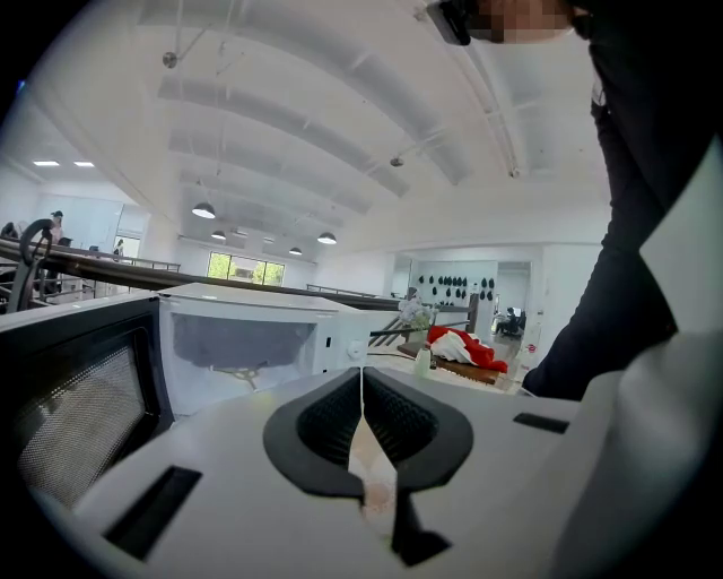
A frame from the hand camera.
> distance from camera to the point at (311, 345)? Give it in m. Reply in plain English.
Looks like 0.37 meters.
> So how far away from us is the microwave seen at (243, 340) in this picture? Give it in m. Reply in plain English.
Depth: 0.44 meters.
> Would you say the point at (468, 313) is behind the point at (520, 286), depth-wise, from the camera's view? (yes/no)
No.
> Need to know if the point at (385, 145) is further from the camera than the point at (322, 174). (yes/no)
No.
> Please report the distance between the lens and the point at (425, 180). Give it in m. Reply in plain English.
It's 3.22 meters away.
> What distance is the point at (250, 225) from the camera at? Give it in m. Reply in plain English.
5.10 meters, roughly.
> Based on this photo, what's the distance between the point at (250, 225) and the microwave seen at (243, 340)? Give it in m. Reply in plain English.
~6.22 meters
